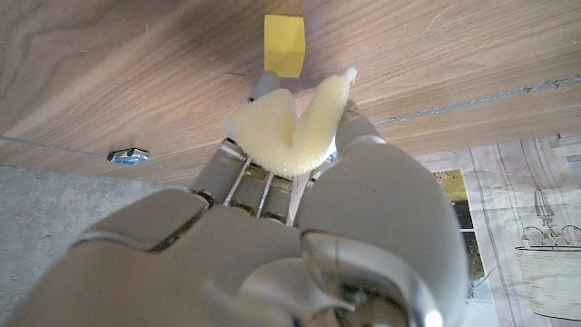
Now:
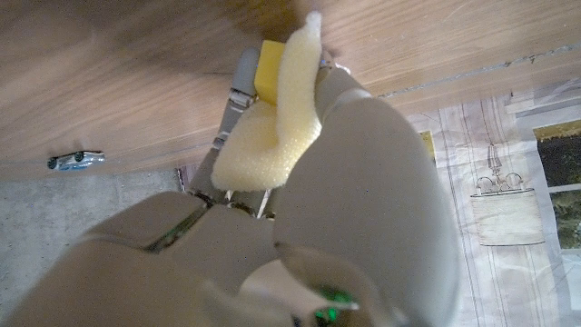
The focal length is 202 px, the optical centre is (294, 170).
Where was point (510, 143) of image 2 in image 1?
[563, 190]
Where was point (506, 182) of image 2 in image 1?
[562, 235]
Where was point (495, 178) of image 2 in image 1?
[547, 229]
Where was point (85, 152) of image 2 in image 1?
[135, 149]
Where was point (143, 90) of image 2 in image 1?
[179, 85]
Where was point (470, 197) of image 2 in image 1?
[515, 249]
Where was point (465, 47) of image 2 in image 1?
[464, 63]
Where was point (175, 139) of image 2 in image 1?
[205, 147]
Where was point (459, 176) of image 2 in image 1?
[499, 223]
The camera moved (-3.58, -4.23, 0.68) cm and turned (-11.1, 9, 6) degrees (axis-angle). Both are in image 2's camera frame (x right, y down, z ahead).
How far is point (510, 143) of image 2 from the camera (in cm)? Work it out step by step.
In image 1: (563, 190)
Lens distortion: small
Corrected for the turn = (563, 190) rotated by (11.1, -9, -6) degrees = (491, 128)
Disparity in x = 491 - 510 = -19 px
Pixels from centre = 491 - 294 = 197 px
Depth = (focal length * move right - pixels from centre * move ahead) / disparity = (202 * (-3.58) - 197 * 0.68) / (-19) = (-723.16 - 133.96) / (-19) = -857.12 / (-19) = 45.1 cm
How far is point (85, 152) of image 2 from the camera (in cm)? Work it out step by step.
In image 1: (135, 149)
Lens distortion: small
Corrected for the turn = (135, 149) rotated by (11.1, -9, -6) degrees = (65, 124)
Disparity in y = 124 - 152 = -28 px
Pixels from centre = 124 - 170 = -46 px
Depth = (focal length * move down - pixels from centre * move ahead) / disparity = (202 * (-4.23) - (-46) * 0.68) / (-28) = (-854.46 - (-31.28)) / (-28) = -823.18 / (-28) = 29.4 cm
